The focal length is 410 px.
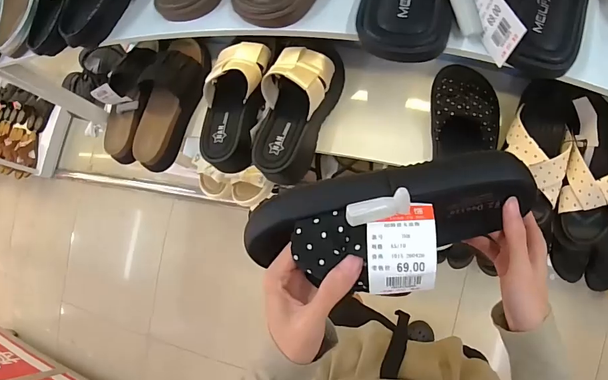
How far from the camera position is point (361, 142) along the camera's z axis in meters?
0.61

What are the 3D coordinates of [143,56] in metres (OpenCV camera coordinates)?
(-0.295, -0.254, 0.690)

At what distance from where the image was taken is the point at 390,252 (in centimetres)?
26.3

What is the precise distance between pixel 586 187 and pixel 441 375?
0.32 metres

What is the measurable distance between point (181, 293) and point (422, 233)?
147.1 cm

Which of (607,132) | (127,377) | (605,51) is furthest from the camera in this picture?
(127,377)

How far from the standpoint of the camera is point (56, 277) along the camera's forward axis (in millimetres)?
1786

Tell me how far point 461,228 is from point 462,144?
0.23 m

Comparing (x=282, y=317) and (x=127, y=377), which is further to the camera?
(x=127, y=377)

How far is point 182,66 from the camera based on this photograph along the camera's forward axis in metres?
0.66

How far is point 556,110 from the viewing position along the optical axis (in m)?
0.51

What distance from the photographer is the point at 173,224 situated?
1.65 m

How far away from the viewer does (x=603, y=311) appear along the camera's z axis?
1.09m

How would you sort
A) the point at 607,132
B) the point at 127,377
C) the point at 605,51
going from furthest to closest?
the point at 127,377, the point at 607,132, the point at 605,51

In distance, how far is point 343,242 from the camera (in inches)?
10.91

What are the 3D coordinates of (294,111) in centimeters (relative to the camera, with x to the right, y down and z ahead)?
(-1.6, -11.5, 59.7)

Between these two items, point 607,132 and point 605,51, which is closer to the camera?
point 605,51

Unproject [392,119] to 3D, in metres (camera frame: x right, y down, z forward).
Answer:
(0.132, -0.110, 0.618)

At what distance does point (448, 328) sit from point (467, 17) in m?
1.28

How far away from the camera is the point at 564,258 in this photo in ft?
2.40

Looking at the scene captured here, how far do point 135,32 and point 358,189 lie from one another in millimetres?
262

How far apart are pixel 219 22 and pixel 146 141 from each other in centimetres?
38.9
